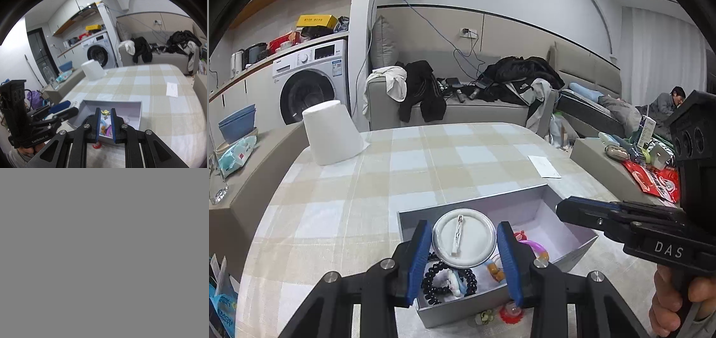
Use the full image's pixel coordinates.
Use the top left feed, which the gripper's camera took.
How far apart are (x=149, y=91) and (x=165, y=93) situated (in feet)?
0.213

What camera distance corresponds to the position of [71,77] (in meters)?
0.610

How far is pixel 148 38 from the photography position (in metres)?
1.144

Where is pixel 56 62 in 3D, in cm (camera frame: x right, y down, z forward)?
(-151.1, -84.4, 202.2)

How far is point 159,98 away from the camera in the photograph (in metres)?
0.228

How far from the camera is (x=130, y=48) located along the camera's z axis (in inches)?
37.63

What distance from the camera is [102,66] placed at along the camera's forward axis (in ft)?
4.866

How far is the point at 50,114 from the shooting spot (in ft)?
0.498

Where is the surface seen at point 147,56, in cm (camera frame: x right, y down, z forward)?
(56.8, -44.8, 91.8)

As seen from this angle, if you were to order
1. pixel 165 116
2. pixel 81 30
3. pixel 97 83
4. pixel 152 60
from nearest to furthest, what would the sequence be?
1. pixel 165 116
2. pixel 97 83
3. pixel 152 60
4. pixel 81 30

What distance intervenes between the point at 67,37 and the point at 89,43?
139.7cm

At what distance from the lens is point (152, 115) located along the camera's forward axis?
0.634ft

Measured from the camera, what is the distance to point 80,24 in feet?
5.195

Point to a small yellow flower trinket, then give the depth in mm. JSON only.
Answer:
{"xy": [105, 112], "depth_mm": 127}

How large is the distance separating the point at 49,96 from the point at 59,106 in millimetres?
660

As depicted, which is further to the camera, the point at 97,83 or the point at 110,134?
the point at 97,83

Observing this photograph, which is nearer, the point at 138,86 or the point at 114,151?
the point at 114,151

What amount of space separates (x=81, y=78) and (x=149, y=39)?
1.462 meters
